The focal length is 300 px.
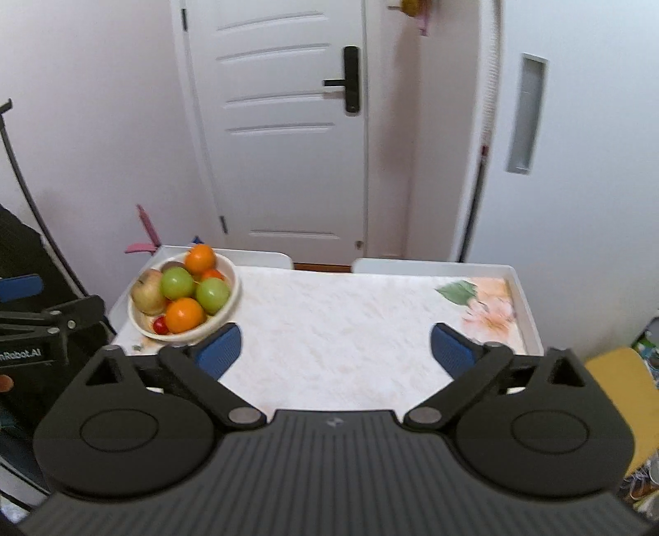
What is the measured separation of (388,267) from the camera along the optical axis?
1.645 ft

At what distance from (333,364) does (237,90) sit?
1.217 m

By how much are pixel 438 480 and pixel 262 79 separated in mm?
1357

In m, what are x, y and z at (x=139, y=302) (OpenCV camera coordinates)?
(-0.307, 0.078, 0.416)

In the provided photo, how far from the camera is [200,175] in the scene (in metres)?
1.420

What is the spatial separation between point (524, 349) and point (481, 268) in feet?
0.516

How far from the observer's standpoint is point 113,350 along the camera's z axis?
0.076 meters

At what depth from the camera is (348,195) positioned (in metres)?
1.406

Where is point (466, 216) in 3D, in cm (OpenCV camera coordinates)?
(23.5, -6.5, 50.4)

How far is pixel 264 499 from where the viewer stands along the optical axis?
0.035 m

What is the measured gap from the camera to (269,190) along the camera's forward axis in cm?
145.0

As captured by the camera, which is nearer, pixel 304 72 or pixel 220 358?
pixel 220 358

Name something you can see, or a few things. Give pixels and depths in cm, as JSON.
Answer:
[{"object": "white table", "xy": [350, 330], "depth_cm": 43.3}]

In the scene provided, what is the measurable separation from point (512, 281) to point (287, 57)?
1.134 metres

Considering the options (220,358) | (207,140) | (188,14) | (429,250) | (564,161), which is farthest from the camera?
(207,140)

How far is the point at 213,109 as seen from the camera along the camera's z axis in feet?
3.989

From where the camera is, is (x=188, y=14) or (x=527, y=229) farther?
(x=188, y=14)

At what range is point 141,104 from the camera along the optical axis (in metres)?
0.915
